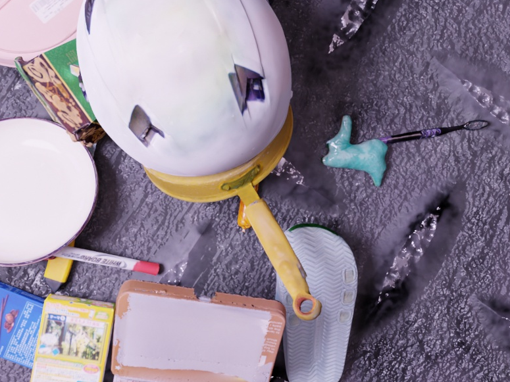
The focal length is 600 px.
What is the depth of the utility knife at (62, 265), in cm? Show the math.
Edge pixels: (95, 146), (47, 284)
Actual size parallel to the image plane ≈ 19.1 cm
Apparent size = √((95 − 47)² + (284 − 146)²) = 146 px
Distance = focal length × actual size / apparent size = 600 × 19.1 / 146 = 78.5 cm
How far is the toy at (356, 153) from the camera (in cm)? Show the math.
Edge pixels: (326, 142), (386, 167)
Actual size parallel to the image plane ≈ 8.8 cm
Apparent size = √((386 − 326)² + (167 − 142)²) = 65 px
Distance = focal length × actual size / apparent size = 600 × 8.8 / 65 = 81.2 cm
